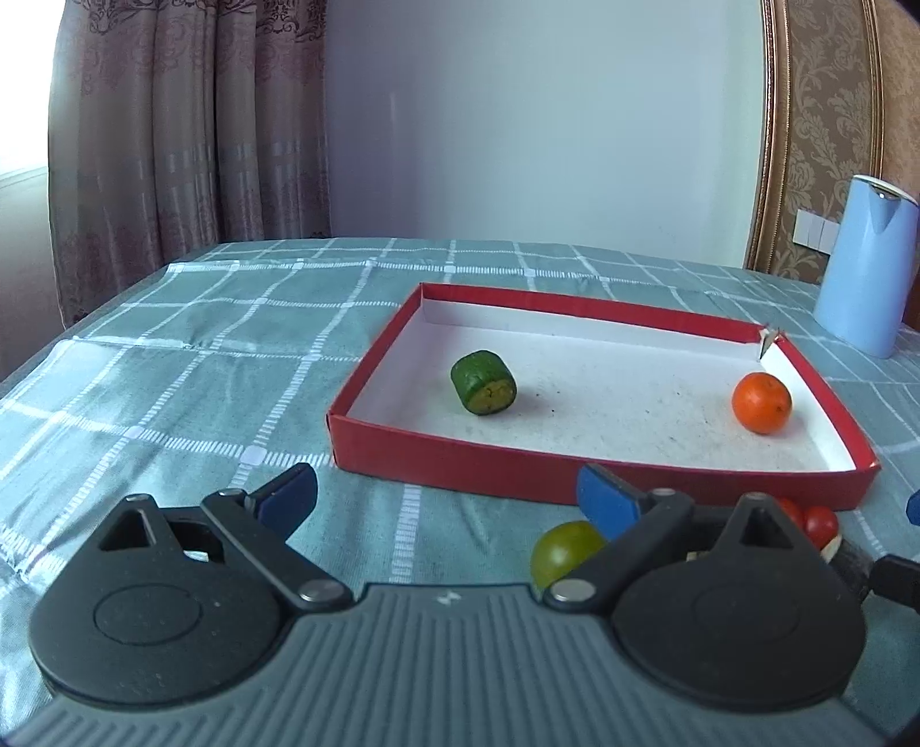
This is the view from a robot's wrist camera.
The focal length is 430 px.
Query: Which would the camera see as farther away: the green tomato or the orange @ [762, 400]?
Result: the orange
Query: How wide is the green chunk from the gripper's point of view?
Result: 0.031 m
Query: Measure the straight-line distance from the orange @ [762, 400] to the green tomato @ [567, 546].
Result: 0.185 m
